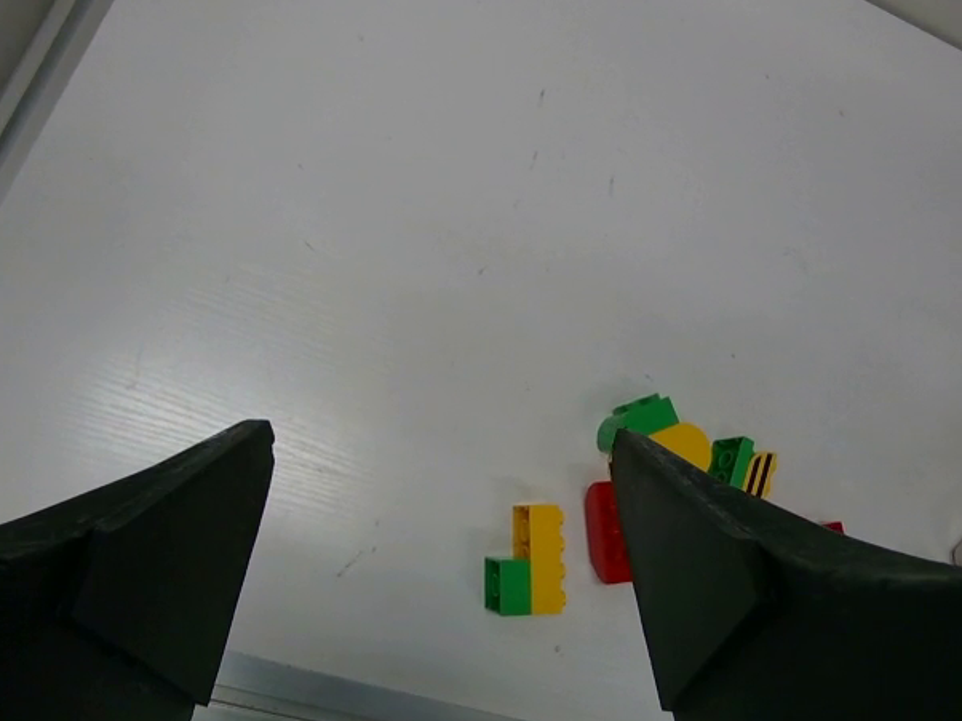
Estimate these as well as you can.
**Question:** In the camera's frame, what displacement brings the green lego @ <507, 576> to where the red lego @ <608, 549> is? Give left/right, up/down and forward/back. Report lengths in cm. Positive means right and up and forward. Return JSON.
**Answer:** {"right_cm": 6.5, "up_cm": 0.7, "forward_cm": 3.0}

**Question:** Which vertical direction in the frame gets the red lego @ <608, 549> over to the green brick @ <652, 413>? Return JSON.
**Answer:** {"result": "up"}

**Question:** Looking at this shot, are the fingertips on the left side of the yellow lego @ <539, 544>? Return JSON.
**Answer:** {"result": true}

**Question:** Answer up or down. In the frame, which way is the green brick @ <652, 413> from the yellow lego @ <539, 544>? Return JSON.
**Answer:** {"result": "up"}

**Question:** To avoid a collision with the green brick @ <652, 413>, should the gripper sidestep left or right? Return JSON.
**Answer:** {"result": "left"}

